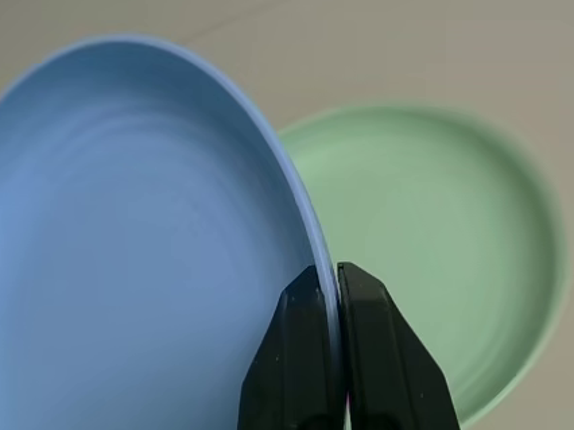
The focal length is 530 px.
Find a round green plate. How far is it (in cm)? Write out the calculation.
Location: (450, 244)
Edges: (352, 108), (538, 351)
Size in pixels = √((538 − 352)² + (351 − 108)²) = 306 px
Real size ≈ 15.8 cm
Distance from the camera = focal length × real size ÷ size in pixels = 530 × 15.8 ÷ 306 = 27.4 cm
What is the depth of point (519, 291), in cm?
24.1
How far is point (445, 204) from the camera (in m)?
0.27
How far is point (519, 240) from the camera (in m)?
0.25
